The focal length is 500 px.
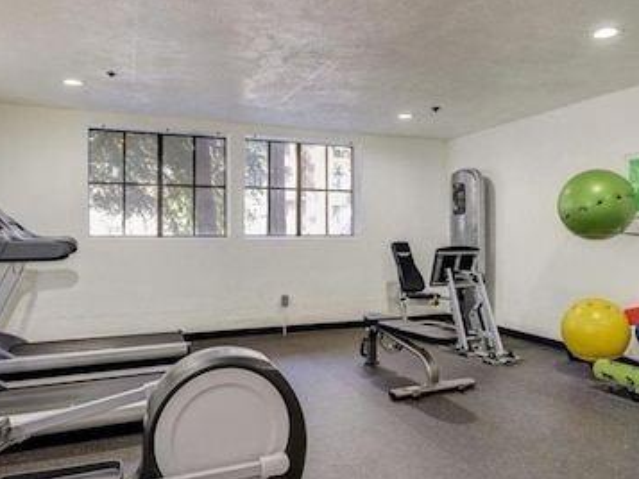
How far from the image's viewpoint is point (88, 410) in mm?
2693

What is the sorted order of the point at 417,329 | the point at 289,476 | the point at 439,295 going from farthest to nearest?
the point at 439,295 > the point at 417,329 > the point at 289,476

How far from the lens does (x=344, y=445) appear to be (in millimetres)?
2842

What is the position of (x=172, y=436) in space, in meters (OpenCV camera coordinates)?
(-0.59, 0.79, 2.06)

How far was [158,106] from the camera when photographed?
4.77 metres

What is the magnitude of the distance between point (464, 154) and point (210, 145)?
10.3 ft

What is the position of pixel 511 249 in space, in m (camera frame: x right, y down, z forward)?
(2.12, 0.10, 5.50)

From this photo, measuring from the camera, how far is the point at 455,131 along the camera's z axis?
597cm

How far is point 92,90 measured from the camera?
4.21 metres

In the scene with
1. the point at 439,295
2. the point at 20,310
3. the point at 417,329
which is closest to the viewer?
the point at 417,329

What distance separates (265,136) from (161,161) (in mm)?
1187

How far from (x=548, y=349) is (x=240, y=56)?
398 cm

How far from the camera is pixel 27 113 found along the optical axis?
4.79 metres

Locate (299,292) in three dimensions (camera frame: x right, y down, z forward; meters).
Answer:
(-0.23, 0.60, 5.82)

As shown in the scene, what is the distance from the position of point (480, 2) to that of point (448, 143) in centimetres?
413

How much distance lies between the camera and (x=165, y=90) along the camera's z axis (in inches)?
165

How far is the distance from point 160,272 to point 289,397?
3429 millimetres

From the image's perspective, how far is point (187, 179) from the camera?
5.47 metres

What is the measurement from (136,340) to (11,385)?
1.21 metres

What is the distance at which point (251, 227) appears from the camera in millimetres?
5711

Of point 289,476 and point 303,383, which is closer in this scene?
point 289,476

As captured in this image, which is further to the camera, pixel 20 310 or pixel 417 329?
pixel 20 310

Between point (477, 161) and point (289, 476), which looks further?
point (477, 161)
